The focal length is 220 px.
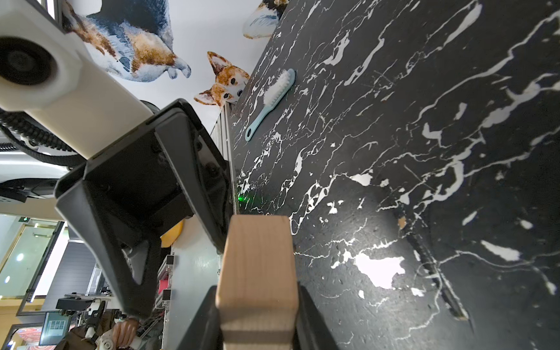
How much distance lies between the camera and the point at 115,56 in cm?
48.8

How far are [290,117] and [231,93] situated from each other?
36.0 cm

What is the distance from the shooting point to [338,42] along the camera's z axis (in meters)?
0.29

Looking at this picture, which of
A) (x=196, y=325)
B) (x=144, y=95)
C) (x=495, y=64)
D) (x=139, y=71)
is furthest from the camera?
(x=144, y=95)

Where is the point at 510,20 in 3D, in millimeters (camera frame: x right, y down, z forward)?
(148, -93, 155)

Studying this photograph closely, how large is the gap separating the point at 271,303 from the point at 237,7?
580mm

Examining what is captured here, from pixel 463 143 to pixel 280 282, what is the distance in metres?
0.16

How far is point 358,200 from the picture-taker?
0.707 feet

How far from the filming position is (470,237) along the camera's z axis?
0.15m

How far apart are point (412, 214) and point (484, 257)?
4.4 cm

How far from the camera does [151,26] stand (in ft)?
1.53

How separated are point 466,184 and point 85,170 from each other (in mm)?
237

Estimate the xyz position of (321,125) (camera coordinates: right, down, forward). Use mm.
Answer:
(50, -58, 280)

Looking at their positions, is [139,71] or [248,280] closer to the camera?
[248,280]

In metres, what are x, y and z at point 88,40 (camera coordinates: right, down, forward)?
(-0.438, -0.285, 0.451)

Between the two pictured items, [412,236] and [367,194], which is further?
[367,194]

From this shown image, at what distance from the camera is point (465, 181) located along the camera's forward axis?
155 mm

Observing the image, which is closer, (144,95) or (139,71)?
(139,71)

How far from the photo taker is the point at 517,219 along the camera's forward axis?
134mm

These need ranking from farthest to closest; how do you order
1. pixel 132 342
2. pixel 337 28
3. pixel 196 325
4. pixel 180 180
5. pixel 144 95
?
pixel 132 342 > pixel 144 95 > pixel 337 28 > pixel 180 180 > pixel 196 325

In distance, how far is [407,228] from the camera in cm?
17.6

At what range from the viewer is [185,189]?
0.348ft

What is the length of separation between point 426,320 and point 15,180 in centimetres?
41.6
